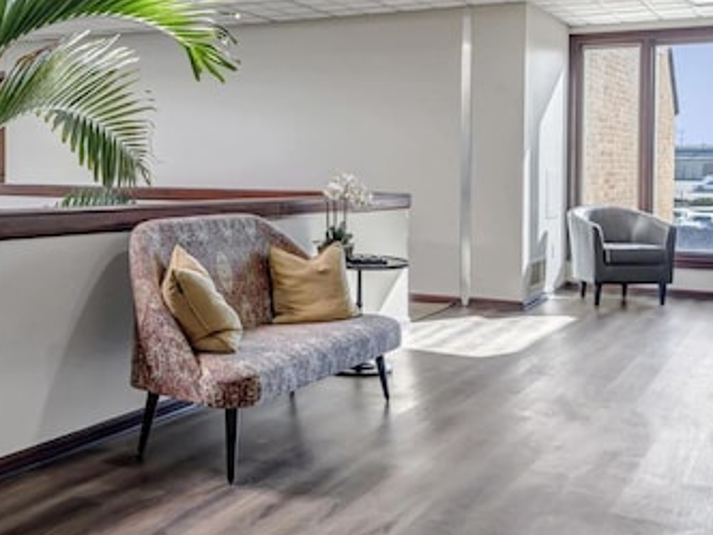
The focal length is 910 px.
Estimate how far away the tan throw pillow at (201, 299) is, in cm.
318.8
